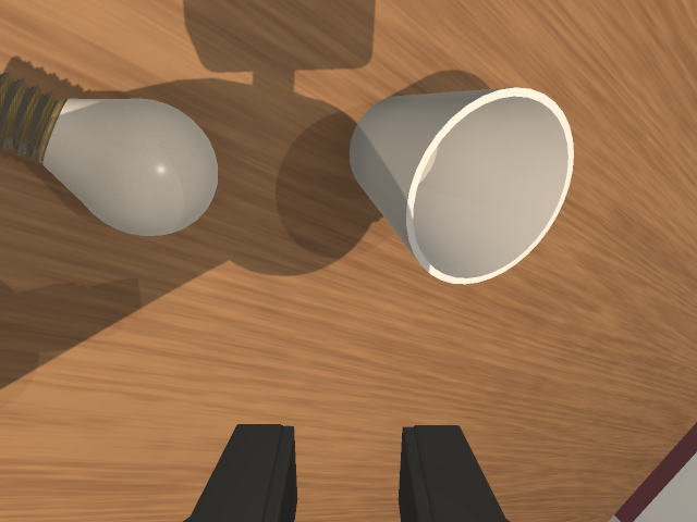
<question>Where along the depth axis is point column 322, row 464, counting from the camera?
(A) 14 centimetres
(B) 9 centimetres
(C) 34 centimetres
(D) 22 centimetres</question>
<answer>(C) 34 centimetres</answer>
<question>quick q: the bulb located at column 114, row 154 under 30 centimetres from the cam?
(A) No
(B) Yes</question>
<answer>(B) Yes</answer>
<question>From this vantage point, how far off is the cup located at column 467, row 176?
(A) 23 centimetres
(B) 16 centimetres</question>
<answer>(A) 23 centimetres</answer>
